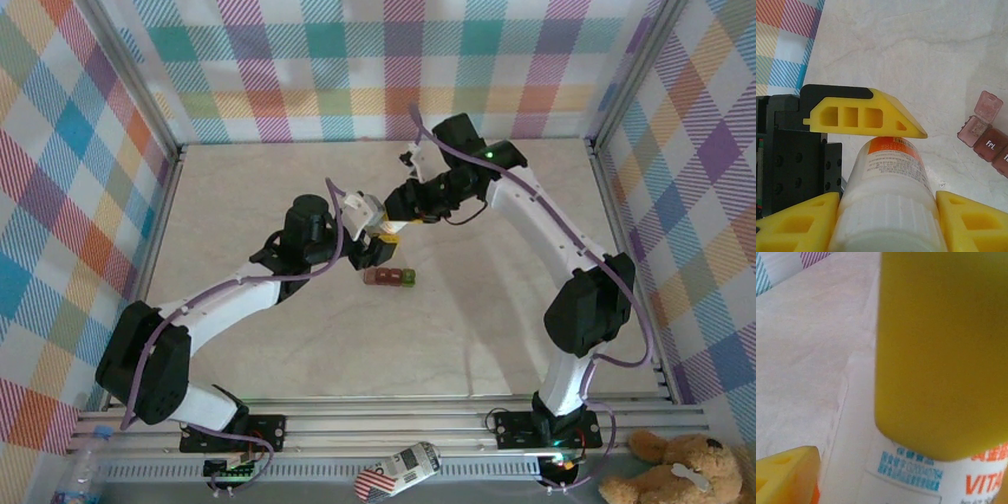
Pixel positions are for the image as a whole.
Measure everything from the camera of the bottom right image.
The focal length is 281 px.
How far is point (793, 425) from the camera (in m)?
0.332
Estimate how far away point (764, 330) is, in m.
0.451
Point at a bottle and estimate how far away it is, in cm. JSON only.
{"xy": [892, 497], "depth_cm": 5.2}
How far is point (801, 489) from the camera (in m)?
0.076
